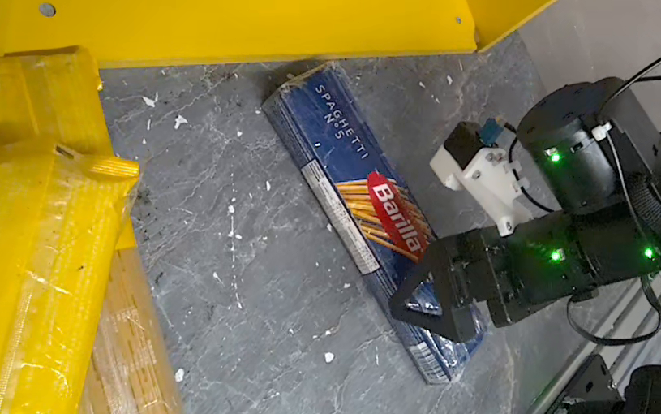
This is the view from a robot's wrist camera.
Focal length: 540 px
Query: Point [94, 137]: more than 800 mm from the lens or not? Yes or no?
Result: No
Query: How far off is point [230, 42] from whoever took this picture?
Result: Around 45 cm
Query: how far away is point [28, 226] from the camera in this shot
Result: Around 29 cm
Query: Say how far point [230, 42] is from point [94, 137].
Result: Around 14 cm
